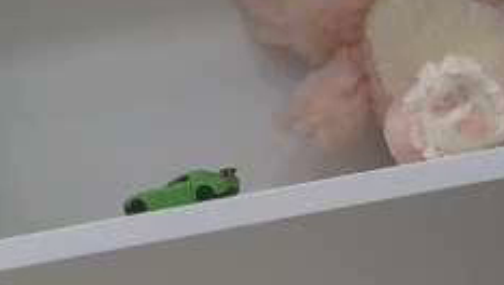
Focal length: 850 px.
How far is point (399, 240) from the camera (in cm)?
73.4
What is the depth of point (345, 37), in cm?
65.6
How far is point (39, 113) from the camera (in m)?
0.731
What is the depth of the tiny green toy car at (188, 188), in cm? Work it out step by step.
Real size: about 7.9 cm
Edge pixels: (125, 201), (237, 178)
Size in pixels = sqrt((237 - 125)^2 + (201 - 178)^2) = 114 px
Depth = focal length * real size / size in pixels = 850 * 7.9 / 114 = 58.9 cm
